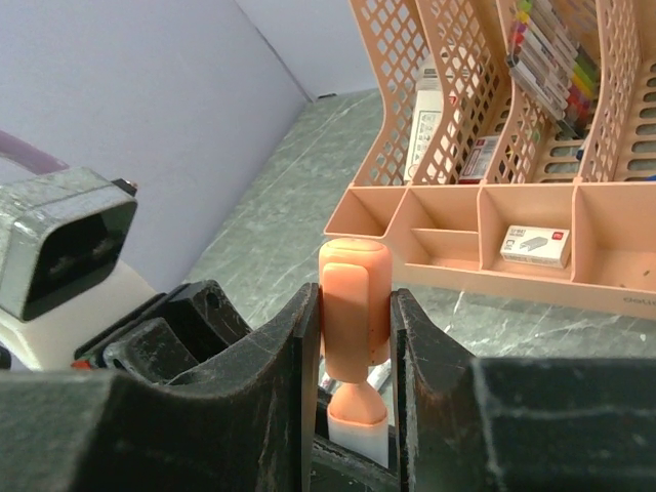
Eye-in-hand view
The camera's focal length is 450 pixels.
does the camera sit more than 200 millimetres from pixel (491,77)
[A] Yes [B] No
A
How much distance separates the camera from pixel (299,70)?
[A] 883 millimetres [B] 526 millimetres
A
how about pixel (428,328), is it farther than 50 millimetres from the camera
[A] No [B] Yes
B
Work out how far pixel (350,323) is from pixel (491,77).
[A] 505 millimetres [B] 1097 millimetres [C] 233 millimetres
A
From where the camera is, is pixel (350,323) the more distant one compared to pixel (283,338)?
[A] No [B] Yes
B
